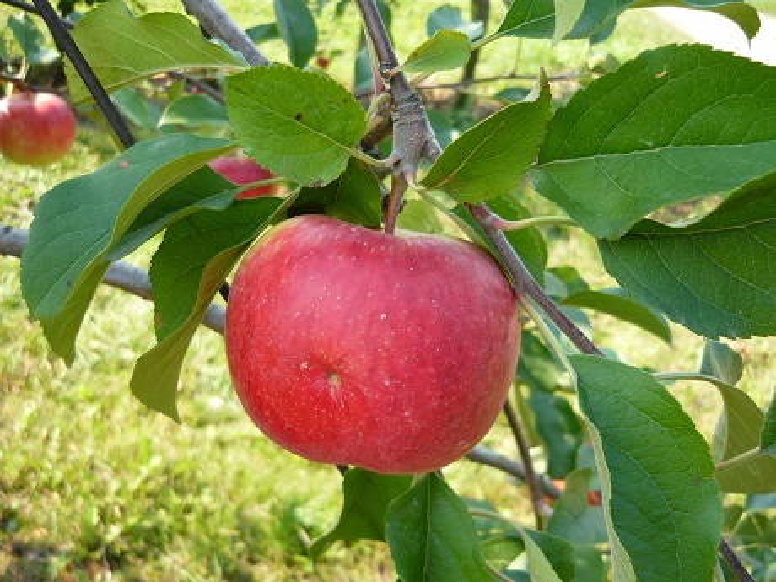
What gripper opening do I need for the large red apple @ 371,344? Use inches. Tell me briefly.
Something like 3.0 inches.

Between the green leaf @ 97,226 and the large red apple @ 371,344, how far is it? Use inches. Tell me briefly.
I'd say 3.1 inches.

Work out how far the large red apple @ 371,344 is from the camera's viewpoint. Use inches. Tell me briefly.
14.7 inches, roughly.

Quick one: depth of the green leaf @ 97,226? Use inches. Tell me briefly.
Looks like 15.1 inches.

